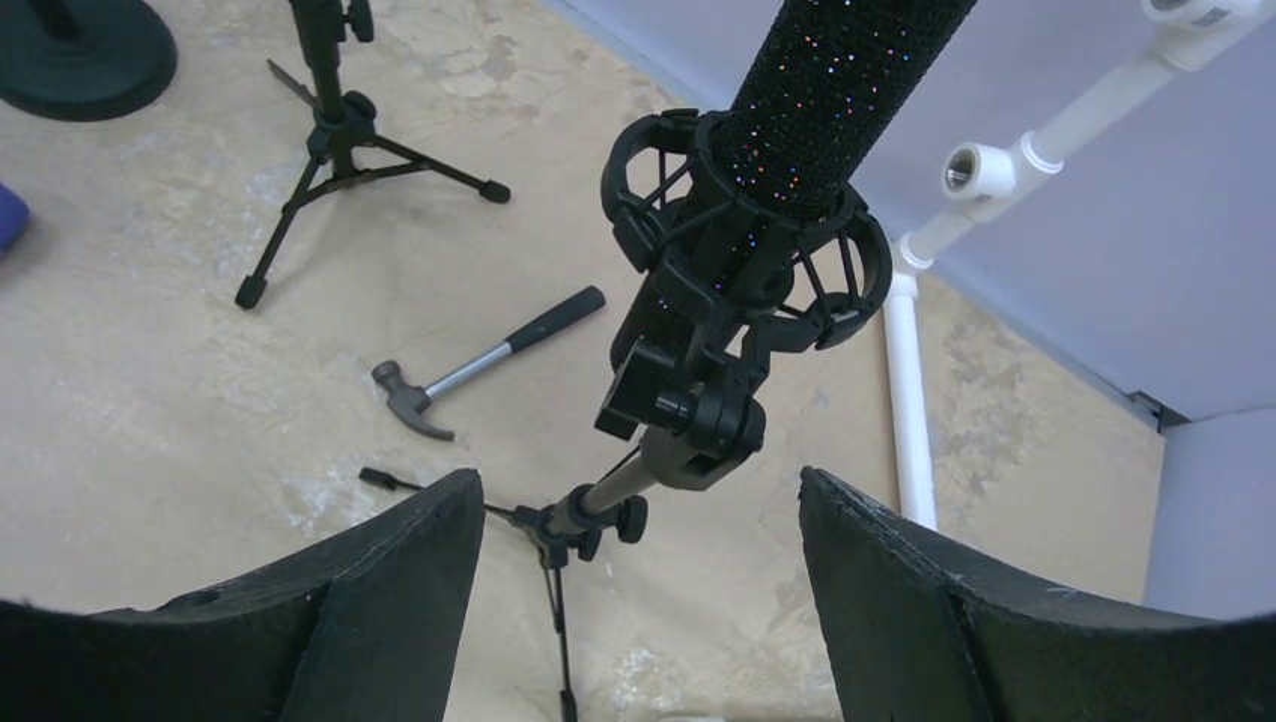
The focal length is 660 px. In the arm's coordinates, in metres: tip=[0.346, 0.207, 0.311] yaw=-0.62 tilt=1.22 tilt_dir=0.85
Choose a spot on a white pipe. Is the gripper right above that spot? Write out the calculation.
White pipe: pixel (995, 176)
Spot straight below the gripper: (510, 584)
Offset right in the picture ≈ 0.277 m
Offset up in the picture ≈ 0.249 m
Picture right, in the arm's axes = (cos(yaw), sin(yaw)) = (cos(-0.62), sin(-0.62)) = (0.814, -0.581)
Picture up, in the arm's axes = (-sin(yaw), cos(yaw)) = (0.581, 0.814)
Move = offset right × picture right + offset up × picture up = 0.277 × (0.814, -0.581) + 0.249 × (0.581, 0.814) = (0.370, 0.042) m
Goal = tip + move = (0.346, 0.207) + (0.370, 0.042) = (0.716, 0.249) m
Distance to move = √(0.370² + 0.042²) = 0.372 m
Lined up (within 0.02 m)? 0.372 ≥ 0.02, so no
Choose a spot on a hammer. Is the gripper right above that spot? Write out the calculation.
Hammer: pixel (410, 399)
Spot straight below the gripper: (510, 584)
Offset right in the picture ≈ -0.073 m
Offset up in the picture ≈ 0.108 m
Picture right, in the arm's axes = (cos(yaw), sin(yaw)) = (cos(-0.62), sin(-0.62)) = (0.814, -0.581)
Picture up, in the arm's axes = (-sin(yaw), cos(yaw)) = (0.581, 0.814)
Move = offset right × picture right + offset up × picture up = -0.073 × (0.814, -0.581) + 0.108 × (0.581, 0.814) = (0.003, 0.130) m
Goal = tip + move = (0.346, 0.207) + (0.003, 0.130) = (0.349, 0.337) m
Distance to move = √(0.003² + 0.130²) = 0.130 m
Lined up (within 0.02 m)? 0.130 ≥ 0.02, so no
